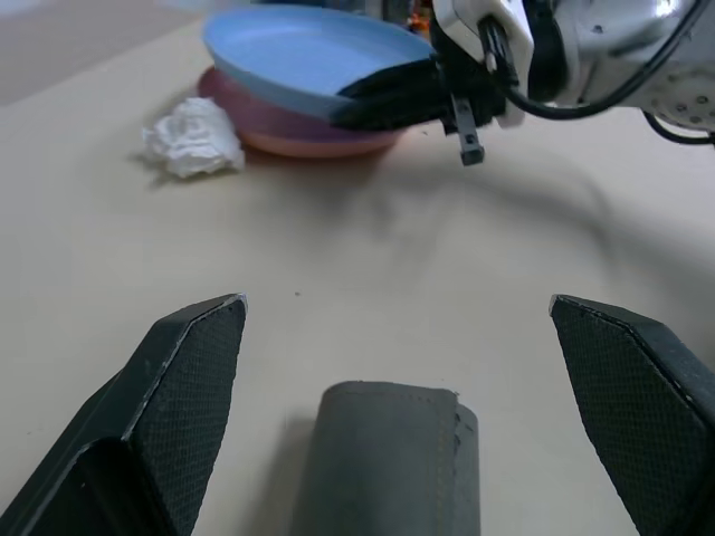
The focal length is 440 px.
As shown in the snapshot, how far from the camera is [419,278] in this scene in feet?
0.829

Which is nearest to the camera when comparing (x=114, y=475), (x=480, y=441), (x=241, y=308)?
(x=114, y=475)

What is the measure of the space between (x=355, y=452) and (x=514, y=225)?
204 millimetres

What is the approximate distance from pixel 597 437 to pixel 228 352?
0.244ft

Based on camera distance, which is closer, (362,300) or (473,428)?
(473,428)

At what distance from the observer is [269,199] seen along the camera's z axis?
297mm

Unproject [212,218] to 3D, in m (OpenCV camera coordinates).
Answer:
(-0.093, -0.036, 0.280)

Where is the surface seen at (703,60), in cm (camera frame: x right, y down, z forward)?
(18.0, -11.2, 22.7)

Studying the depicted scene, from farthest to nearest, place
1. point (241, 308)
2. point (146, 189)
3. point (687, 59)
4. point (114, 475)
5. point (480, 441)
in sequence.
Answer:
point (146, 189)
point (687, 59)
point (480, 441)
point (241, 308)
point (114, 475)

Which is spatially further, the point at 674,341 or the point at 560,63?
the point at 560,63

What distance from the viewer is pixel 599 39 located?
238mm

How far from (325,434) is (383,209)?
17.6 centimetres

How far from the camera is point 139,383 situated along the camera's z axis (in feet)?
0.207

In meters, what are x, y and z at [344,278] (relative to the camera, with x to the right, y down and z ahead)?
(-0.007, 0.003, 0.249)

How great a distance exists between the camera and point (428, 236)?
0.920 feet

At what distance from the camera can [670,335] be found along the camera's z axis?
0.073m

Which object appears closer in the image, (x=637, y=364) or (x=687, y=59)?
(x=637, y=364)

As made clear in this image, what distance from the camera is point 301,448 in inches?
7.00

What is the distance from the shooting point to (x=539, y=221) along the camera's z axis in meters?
0.299

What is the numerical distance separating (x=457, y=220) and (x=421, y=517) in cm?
20.2

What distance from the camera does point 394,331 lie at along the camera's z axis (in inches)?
8.80

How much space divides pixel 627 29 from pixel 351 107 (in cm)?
15.8

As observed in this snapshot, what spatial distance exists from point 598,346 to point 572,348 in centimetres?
1.0
